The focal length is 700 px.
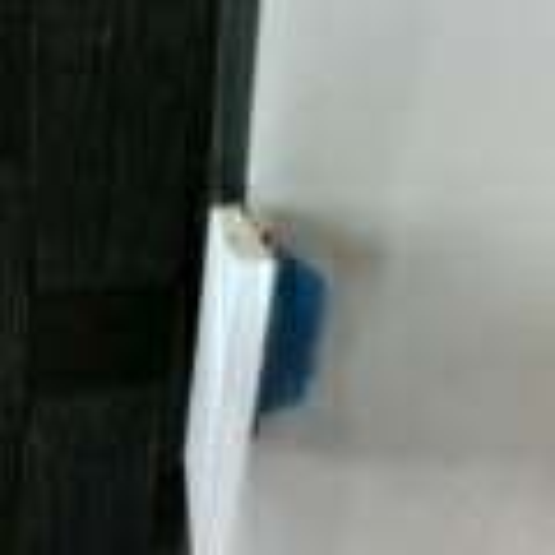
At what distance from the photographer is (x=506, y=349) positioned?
4.97 inches

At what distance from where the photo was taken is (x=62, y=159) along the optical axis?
154mm

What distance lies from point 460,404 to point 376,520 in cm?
2.9

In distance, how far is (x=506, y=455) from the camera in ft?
0.435

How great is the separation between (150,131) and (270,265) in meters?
0.086

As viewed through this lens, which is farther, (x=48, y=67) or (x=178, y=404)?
(x=178, y=404)

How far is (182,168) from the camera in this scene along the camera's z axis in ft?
0.536

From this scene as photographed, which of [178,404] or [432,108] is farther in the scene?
[178,404]

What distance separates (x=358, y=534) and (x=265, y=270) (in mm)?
75

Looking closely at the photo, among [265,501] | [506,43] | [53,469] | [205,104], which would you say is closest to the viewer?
[506,43]

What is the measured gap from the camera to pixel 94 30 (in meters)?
0.145

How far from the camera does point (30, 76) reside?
0.145 meters

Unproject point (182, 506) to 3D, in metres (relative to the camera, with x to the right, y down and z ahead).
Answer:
(-0.035, 0.062, 0.211)

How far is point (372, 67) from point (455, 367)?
0.054m

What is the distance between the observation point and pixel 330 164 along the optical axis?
11.9 cm

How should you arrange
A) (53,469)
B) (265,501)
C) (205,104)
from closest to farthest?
1. (265,501)
2. (205,104)
3. (53,469)

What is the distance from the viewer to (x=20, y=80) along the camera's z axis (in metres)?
0.145

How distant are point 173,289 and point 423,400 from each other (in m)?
0.075

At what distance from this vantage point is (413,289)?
4.85 inches

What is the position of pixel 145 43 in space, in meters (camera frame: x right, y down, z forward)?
(-0.033, -0.054, 0.150)

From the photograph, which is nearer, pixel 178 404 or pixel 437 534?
pixel 437 534

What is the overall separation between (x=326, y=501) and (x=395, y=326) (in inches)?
1.51

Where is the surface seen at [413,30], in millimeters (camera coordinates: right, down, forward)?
(18, -44, 115)
